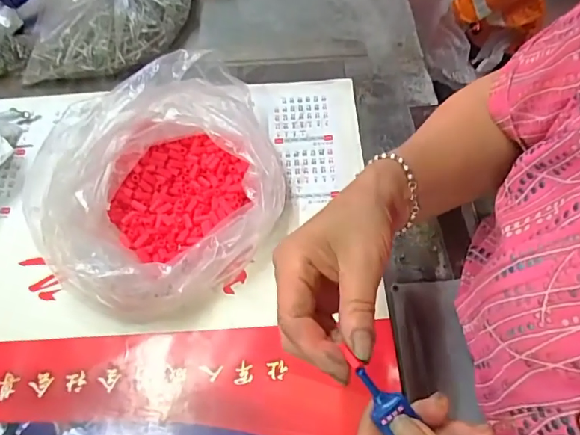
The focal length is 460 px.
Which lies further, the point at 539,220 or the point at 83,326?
the point at 83,326

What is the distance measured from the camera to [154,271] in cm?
37.0

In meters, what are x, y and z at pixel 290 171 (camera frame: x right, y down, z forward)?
(0.000, -0.048, 0.479)

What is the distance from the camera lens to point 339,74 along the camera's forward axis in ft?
1.791

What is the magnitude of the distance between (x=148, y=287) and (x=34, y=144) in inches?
9.31

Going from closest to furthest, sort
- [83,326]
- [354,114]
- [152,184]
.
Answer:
[83,326] → [152,184] → [354,114]

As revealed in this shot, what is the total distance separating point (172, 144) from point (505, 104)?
0.980 ft

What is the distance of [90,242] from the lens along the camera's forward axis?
1.227 feet

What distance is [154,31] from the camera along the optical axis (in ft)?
1.746

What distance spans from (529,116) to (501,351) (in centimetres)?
16.6

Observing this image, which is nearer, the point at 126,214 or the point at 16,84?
the point at 126,214

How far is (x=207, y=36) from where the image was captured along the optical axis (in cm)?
57.4

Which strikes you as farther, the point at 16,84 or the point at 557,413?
the point at 16,84

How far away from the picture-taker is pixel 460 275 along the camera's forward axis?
0.417m

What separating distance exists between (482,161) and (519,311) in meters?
0.143

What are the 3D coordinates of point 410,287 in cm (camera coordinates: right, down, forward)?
(10.6, 6.2, 40.7)

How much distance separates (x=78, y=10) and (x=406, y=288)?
470mm

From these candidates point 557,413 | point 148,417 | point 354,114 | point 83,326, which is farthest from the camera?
point 354,114

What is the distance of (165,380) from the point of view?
1.241 ft

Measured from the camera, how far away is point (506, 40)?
3.896ft

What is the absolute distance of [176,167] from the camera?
0.459 meters

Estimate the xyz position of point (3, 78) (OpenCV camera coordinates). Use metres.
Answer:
(-0.333, -0.161, 0.536)

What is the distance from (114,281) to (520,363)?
294 millimetres
